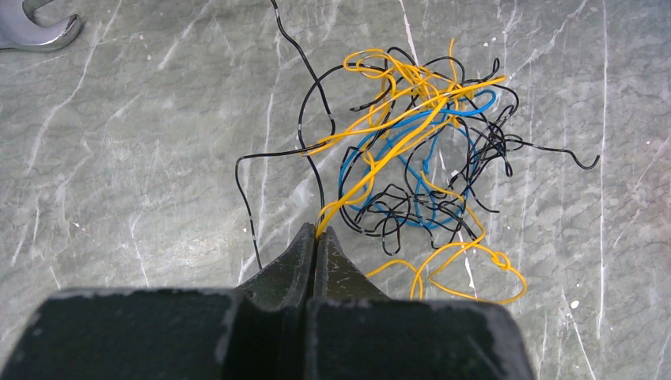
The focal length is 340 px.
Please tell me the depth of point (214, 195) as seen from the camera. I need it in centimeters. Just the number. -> 22.9
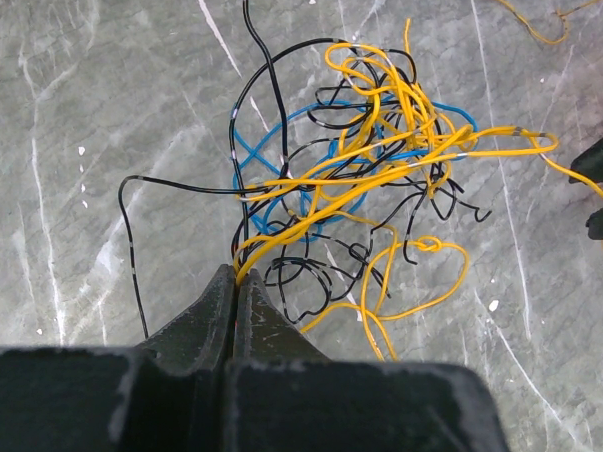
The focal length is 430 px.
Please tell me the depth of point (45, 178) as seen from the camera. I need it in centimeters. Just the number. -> 21.2
